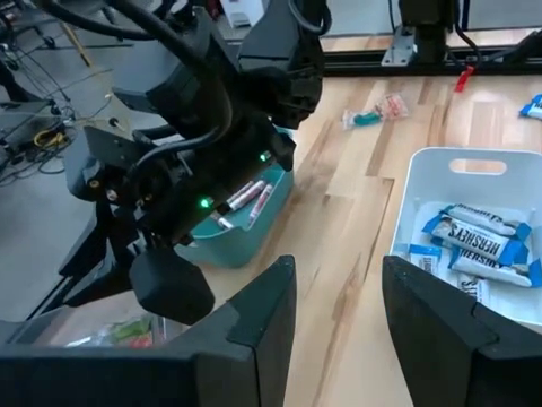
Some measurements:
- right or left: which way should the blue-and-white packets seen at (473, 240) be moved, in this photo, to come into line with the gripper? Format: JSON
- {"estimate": "left"}
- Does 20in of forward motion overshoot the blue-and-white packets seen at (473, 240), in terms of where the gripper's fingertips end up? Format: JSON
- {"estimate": true}
